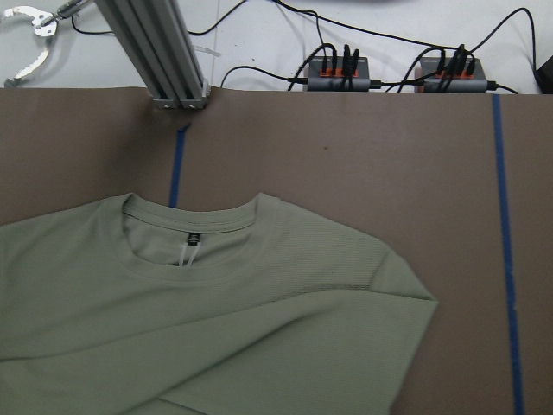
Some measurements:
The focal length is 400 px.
> What's the depth to the metal post near (155, 53)? Measure in meters. Round it. Leave out the unit.
0.41
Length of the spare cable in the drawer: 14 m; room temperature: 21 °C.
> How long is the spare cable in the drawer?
The spare cable in the drawer is 14 m long.
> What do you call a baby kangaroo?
A joey
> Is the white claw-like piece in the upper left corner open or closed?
Its curved white arms look open, with a gap between them.
> Depth reading at the neck label near (193, 239)? Measure in meters. Round it. Leave out the unit.
0.48
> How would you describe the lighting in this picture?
Rather dim and even
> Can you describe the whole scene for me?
A green crew-neck shirt lies on a brown surface marked with strips of blue tape. Behind it are a grey metal post, two dark hubs with black cables plugged in, and a white claw-like piece in the upper left corner, all against a pale background.
